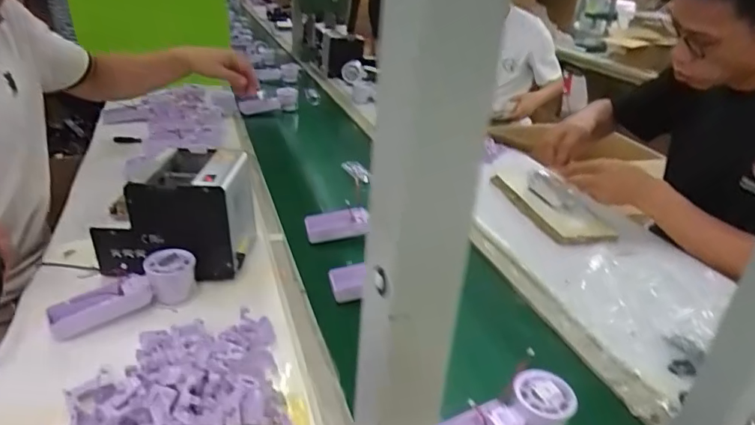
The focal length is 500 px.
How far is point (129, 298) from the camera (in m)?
0.588
